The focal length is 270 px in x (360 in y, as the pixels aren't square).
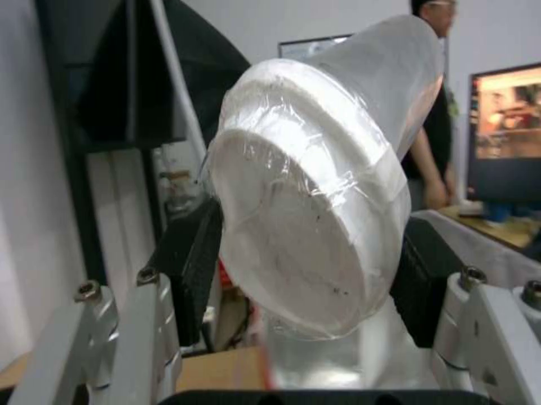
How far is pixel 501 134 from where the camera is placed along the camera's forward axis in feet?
3.119

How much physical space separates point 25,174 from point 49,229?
123mm

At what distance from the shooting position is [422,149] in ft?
4.570

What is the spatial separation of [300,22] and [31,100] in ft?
7.305

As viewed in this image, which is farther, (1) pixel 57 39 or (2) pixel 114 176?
(2) pixel 114 176

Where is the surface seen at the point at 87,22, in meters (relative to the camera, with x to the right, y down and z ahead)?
(-0.450, -0.336, 0.663)

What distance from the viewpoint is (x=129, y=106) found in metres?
0.829

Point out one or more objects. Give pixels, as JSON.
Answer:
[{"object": "cup", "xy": [322, 169]}]

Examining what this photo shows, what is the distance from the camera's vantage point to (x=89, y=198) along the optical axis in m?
0.723

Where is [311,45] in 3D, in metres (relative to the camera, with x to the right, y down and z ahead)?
(0.355, -1.035, 2.353)

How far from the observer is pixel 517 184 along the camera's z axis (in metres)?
0.952

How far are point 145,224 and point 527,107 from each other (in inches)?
58.20

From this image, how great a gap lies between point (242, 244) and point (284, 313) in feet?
0.097

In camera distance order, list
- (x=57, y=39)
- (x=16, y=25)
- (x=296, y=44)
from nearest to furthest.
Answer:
1. (x=57, y=39)
2. (x=16, y=25)
3. (x=296, y=44)

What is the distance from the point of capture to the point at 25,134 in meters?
0.668

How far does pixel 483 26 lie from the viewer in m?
2.410

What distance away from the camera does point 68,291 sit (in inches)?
30.16

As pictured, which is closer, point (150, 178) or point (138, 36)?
point (138, 36)
